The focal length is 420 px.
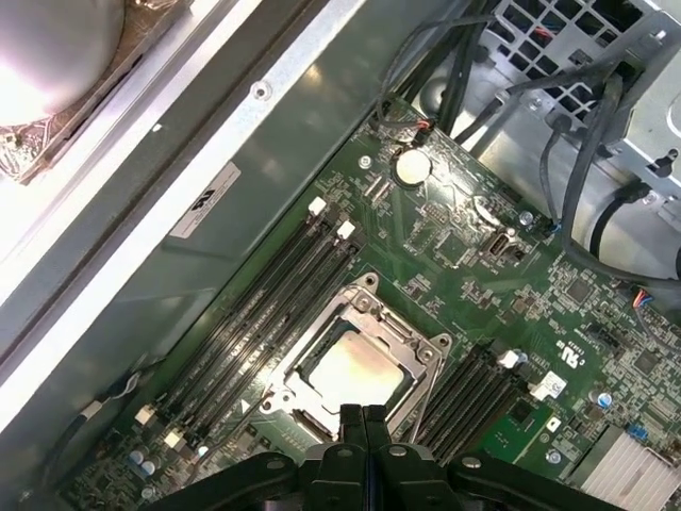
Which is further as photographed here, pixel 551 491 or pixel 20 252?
pixel 20 252

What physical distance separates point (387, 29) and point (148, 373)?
21.4 cm

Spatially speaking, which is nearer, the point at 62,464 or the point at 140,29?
the point at 62,464

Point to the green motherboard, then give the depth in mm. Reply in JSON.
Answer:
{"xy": [468, 256], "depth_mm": 248}

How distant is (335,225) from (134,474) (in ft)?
0.60

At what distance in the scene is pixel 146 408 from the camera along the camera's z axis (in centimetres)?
22.5

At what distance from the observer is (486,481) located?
101 millimetres

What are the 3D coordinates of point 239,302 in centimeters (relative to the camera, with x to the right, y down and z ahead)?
(-5.6, 2.4, 24.2)

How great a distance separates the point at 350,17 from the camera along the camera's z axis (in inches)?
3.95

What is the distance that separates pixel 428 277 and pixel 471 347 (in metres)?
0.05

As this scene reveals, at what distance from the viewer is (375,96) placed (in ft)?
0.79

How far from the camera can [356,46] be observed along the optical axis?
0.16 metres

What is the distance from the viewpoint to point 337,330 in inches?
9.52

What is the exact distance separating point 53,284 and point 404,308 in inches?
7.25

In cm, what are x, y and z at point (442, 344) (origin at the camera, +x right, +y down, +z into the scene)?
(6.1, 4.9, 24.7)

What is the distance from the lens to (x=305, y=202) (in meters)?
0.25

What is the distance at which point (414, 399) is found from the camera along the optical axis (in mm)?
242

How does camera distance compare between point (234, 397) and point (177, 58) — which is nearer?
point (234, 397)
